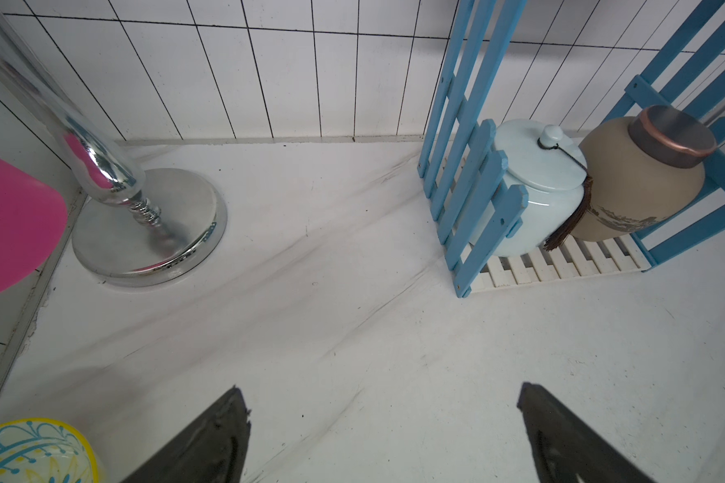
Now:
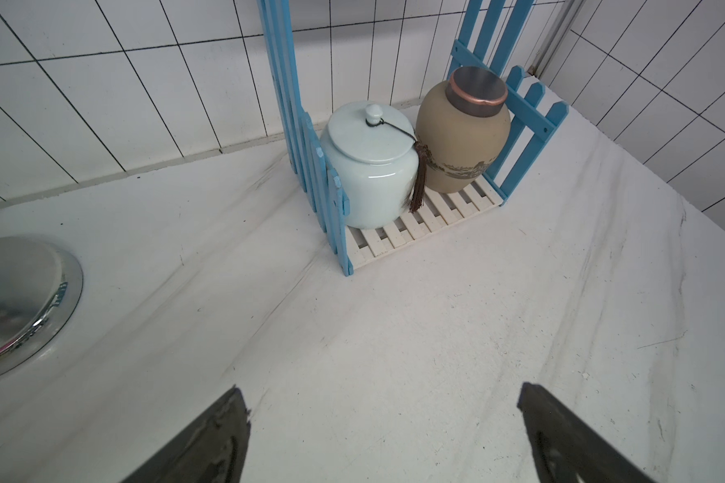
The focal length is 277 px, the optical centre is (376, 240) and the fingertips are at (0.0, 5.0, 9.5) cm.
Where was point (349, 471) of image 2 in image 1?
out of view
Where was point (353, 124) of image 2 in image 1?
[524, 142]
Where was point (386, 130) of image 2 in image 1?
[559, 157]
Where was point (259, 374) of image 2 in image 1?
[356, 369]
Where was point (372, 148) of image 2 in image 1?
[541, 172]
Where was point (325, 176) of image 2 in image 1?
[494, 191]
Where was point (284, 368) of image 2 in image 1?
[380, 372]
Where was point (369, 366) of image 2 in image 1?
[468, 406]
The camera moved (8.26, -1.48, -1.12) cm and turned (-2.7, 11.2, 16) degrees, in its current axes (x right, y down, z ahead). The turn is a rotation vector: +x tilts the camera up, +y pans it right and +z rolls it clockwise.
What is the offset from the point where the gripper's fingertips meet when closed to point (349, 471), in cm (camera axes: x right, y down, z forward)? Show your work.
Match in image 1: out of view, so can't triangulate
Depth by eye ≈ 26.3 cm
Right of the camera ≈ -2.7 cm
Down from the camera ≈ 20.7 cm
From the fingertips = (right, down, depth) - fingertips = (-2.7, 20.7, 26.3) - (0.0, 5.0, 9.5) = (-2.7, 15.7, 16.8) cm
Between the fingers? no
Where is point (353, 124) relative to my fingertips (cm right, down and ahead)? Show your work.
Match in image 1: (524, 142)
Lens distortion: small
With the camera's turn undone = (524, 142) rotated by (2.7, -11.2, -16) degrees = (431, 106)
Disparity in x = 431 - 353 = 78 px
Pixels from centre = 431 - 376 = 55 px
Depth = (focal length × move right - pixels from centre × move ahead) / disparity = (277 × 8.26 - 55 × (-1.12)) / 78 = (2288.02 - (-61.6)) / 78 = 2349.62 / 78 = 30.1 cm
Right of the camera ≈ -2.5 cm
Down from the camera ≈ -11.9 cm
From the fingertips = (right, down, depth) - fingertips = (-2.5, -11.9, 30.1) - (0.0, 5.0, 9.5) = (-2.5, -16.9, 20.6) cm
Between the fingers? no
